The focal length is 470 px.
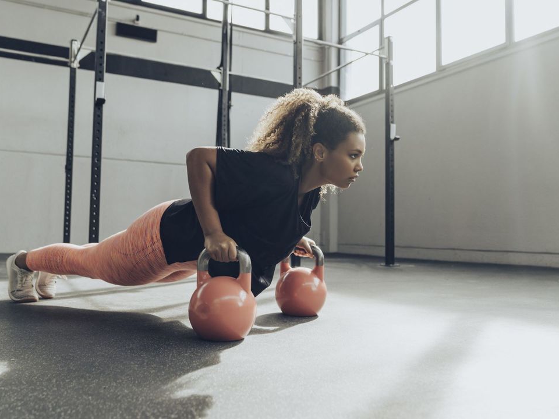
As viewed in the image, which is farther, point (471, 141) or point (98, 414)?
point (471, 141)

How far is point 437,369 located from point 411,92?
15.4 ft

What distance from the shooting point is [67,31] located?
17.0ft

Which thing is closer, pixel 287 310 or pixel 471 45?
pixel 287 310

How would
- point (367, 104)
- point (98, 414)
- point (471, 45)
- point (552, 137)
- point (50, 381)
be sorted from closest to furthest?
point (98, 414) < point (50, 381) < point (552, 137) < point (471, 45) < point (367, 104)

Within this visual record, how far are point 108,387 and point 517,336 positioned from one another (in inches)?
46.0

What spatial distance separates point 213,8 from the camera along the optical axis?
5.91 meters

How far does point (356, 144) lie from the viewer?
1.41 metres

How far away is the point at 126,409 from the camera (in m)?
0.76

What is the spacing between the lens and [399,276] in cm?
332

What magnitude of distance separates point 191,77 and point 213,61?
38 cm

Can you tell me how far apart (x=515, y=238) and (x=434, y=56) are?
2.14 meters

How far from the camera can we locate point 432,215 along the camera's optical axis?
5.01 meters

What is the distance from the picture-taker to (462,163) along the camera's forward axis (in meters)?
4.72

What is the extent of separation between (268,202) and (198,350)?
0.46 m

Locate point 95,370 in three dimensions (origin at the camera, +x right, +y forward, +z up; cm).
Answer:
(-39, 98, -34)

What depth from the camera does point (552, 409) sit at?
813 millimetres

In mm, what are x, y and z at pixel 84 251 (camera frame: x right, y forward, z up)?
(-690, 1649, -147)

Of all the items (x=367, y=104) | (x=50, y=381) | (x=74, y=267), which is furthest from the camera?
(x=367, y=104)

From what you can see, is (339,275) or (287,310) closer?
(287,310)

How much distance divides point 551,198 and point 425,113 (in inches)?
65.0

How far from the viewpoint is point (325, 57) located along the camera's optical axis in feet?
22.1

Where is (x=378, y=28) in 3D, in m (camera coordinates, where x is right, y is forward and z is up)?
(1.22, 5.86, 2.23)
